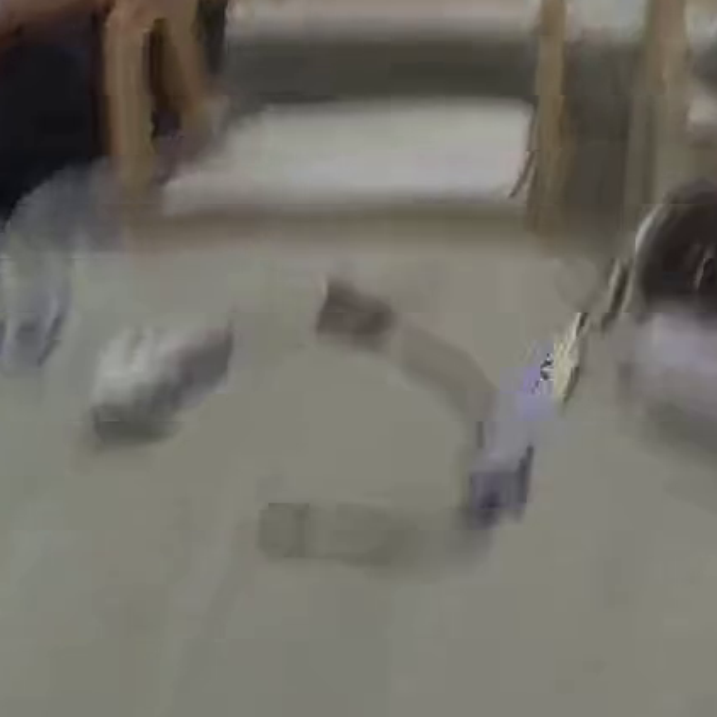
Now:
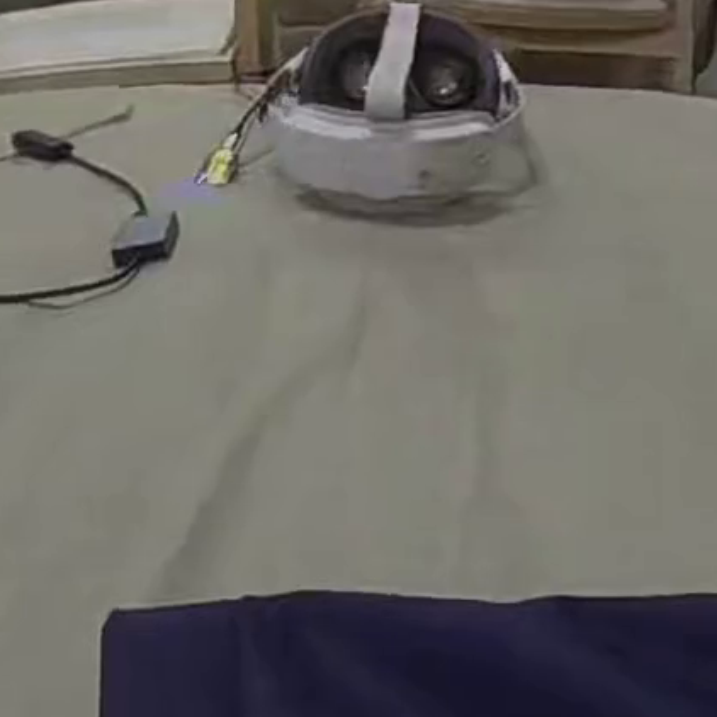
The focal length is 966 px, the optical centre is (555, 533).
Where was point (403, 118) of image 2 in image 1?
out of view
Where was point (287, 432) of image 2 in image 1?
out of view
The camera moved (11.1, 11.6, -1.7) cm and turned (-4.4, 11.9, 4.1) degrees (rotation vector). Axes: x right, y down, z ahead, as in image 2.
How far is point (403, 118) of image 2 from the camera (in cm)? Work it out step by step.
Same point in image 1: out of view, so can't triangulate
Estimated depth ≈ 62.4 cm
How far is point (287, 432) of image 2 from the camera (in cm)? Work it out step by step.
Same point in image 1: out of view, so can't triangulate
Estimated depth ≈ 46.0 cm
